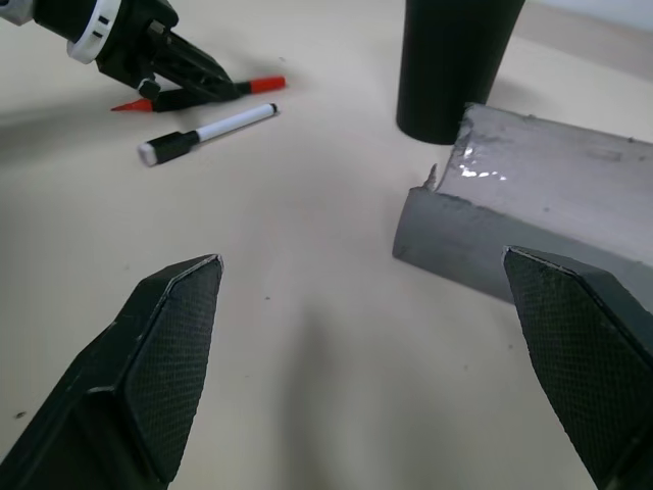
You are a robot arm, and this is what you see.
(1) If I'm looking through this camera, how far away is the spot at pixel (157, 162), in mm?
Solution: 248 millimeters
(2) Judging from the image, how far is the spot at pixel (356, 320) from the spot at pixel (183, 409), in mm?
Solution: 103 millimeters
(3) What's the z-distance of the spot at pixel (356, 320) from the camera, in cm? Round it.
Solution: 17 centimeters
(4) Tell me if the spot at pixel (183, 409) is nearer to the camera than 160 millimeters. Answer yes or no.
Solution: yes
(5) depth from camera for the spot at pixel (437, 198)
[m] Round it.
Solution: 0.17 meters
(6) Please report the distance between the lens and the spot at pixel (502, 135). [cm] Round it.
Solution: 23 centimeters
